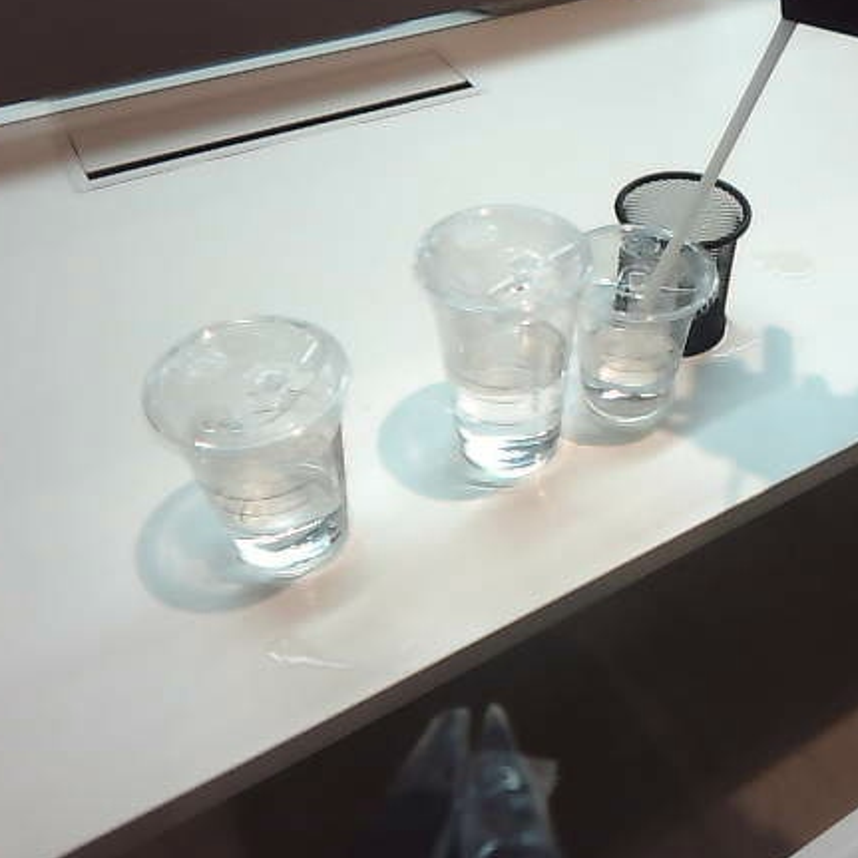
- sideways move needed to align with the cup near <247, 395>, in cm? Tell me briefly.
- Should be 14.7 cm left.
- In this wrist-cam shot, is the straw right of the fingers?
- yes
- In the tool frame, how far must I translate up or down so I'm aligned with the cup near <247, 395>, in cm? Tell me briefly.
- It's 13.8 cm down in the gripper's frame.
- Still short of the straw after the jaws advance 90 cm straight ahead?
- no
